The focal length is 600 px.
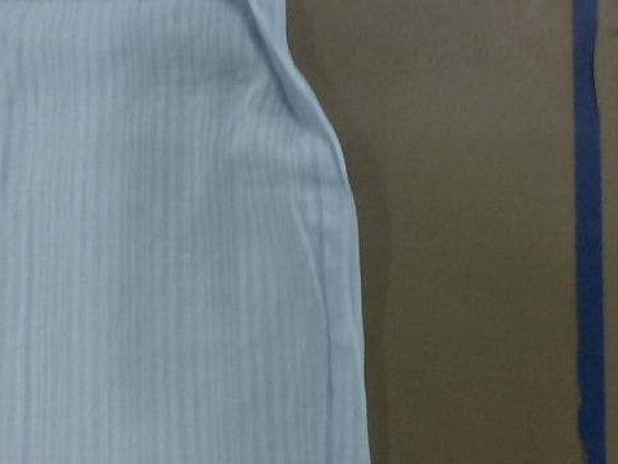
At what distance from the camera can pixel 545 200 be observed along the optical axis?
222 mm

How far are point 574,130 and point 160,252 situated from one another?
167 mm

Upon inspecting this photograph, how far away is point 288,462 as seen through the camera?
0.719 ft

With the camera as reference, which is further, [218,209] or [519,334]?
[218,209]

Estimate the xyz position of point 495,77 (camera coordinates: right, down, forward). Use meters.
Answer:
(0.073, -0.061, 0.232)

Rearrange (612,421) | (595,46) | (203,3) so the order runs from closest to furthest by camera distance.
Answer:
(612,421), (595,46), (203,3)

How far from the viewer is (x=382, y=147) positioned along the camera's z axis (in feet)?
0.77

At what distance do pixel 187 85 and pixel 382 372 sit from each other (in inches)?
5.40

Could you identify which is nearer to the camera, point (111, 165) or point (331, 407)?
point (331, 407)

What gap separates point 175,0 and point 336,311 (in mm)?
144

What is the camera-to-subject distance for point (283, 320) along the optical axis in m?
0.23

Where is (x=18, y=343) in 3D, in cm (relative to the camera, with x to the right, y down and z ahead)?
(-11.2, 4.3, 24.0)

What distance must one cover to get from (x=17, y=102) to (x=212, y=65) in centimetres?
8.2

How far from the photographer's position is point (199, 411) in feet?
0.74

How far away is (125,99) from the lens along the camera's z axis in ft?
0.82

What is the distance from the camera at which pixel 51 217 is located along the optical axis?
0.25 m

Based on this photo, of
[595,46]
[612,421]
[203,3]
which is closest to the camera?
[612,421]

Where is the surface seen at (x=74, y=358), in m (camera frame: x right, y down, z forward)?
(-0.090, 0.048, 0.237)

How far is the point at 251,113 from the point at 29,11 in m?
0.11

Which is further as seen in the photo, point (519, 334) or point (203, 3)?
point (203, 3)

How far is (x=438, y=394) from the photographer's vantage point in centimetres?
21.7

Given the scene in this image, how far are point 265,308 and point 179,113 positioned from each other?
86mm

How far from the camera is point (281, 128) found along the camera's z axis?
236 mm
